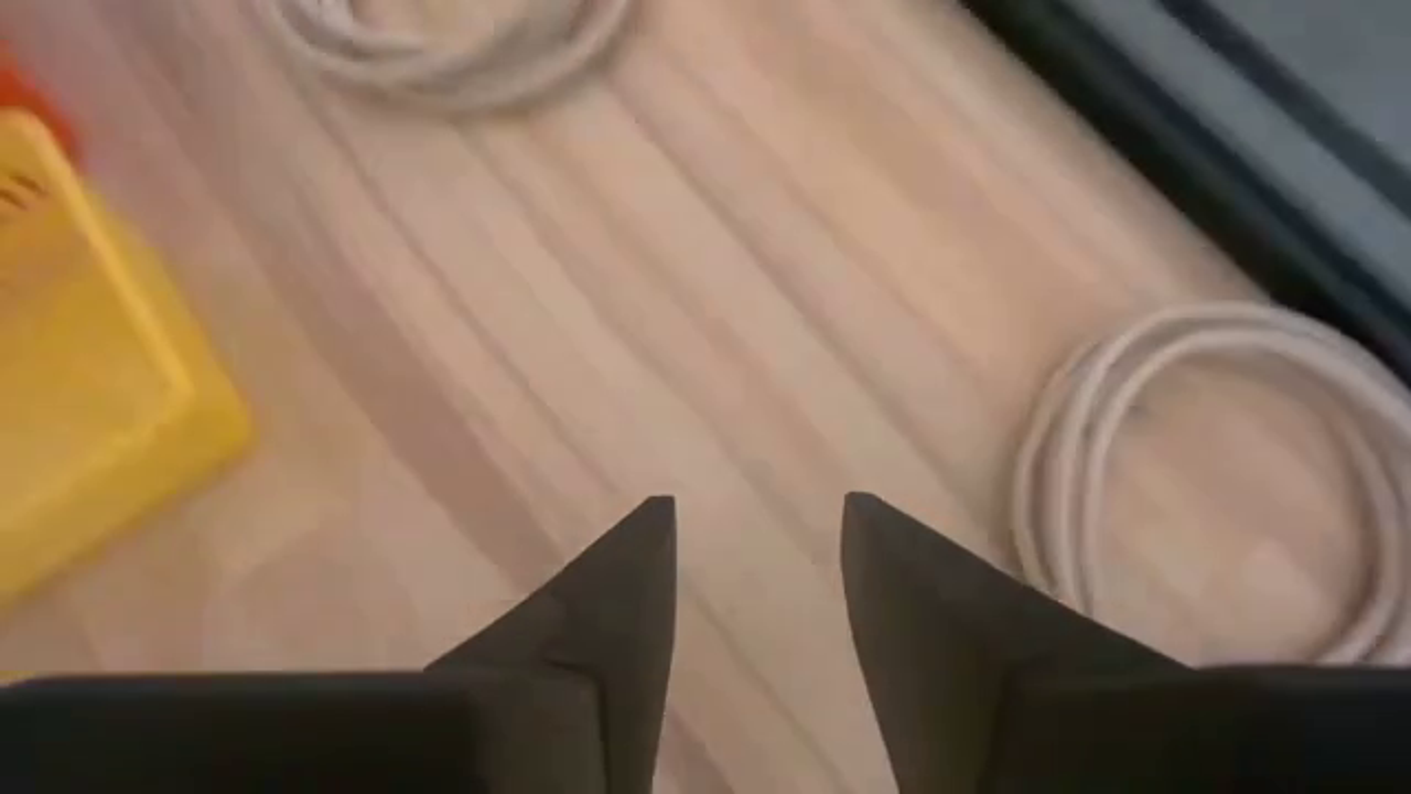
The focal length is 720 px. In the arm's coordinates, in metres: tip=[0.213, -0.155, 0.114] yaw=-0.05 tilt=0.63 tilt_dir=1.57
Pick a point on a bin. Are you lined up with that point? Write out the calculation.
Bin: at (100, 387)
Spot straight below the gripper: (746, 564)
Offset right in the picture ≈ -0.223 m
Offset up in the picture ≈ 0.058 m
Picture right, in the arm's axes = (cos(yaw), sin(yaw)) = (cos(-0.05), sin(-0.05)) = (0.999, -0.050)
Picture up, in the arm's axes = (-sin(yaw), cos(yaw)) = (0.050, 0.999)
Move = offset right × picture right + offset up × picture up = -0.223 × (0.999, -0.050) + 0.058 × (0.050, 0.999) = (-0.220, 0.069) m
Target = tip + move = (0.213, -0.155) + (-0.220, 0.069) = (-0.007, -0.086) m
Distance to move = √((-0.220)² + 0.069²) = 0.231 m
Lined up (within 0.02 m)? 0.231 ≥ 0.02, so no
